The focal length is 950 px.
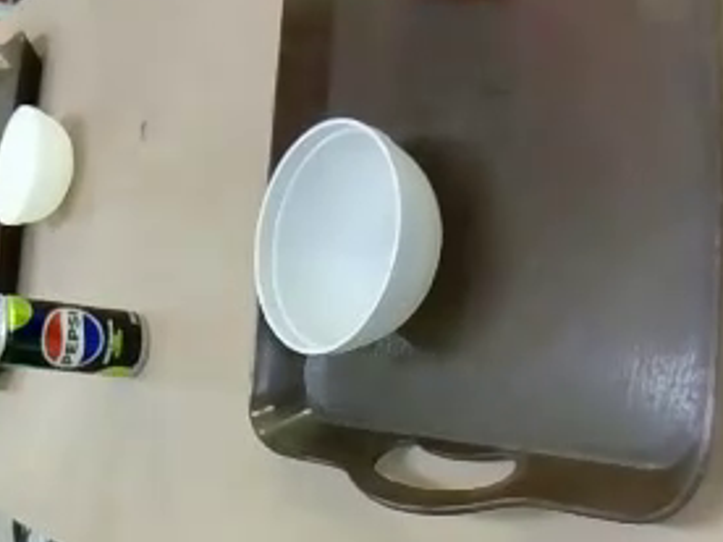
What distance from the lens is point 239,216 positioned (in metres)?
0.623

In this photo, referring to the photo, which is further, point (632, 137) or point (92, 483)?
point (92, 483)

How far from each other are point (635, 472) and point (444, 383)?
11.8 centimetres

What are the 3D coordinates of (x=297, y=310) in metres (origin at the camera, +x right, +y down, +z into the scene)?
(-0.032, 0.020, 0.484)

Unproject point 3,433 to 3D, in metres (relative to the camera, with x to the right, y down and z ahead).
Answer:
(-0.370, 0.164, 0.927)

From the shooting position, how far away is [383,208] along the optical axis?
0.490m

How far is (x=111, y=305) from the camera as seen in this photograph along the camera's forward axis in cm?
75.9

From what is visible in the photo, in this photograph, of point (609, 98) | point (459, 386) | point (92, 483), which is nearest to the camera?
point (609, 98)

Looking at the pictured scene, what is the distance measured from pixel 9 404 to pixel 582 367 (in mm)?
705

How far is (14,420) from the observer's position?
0.904 m

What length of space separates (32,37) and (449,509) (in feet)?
2.673

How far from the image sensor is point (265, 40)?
2.054 feet

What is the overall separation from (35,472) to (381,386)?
49.6 cm

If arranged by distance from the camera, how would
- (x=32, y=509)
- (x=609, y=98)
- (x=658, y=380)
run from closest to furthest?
(x=658, y=380), (x=609, y=98), (x=32, y=509)

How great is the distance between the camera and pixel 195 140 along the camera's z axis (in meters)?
0.682

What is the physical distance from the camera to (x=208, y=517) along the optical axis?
0.606m

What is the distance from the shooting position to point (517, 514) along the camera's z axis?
1.350ft

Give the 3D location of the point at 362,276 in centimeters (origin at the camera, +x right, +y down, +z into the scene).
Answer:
(0.1, 0.2, 49.2)

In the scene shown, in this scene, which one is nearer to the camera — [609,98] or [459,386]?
[609,98]

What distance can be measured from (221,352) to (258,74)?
18.7cm

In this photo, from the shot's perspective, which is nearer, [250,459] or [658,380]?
[658,380]

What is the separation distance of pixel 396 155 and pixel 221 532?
290 millimetres

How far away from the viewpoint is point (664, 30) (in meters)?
0.386
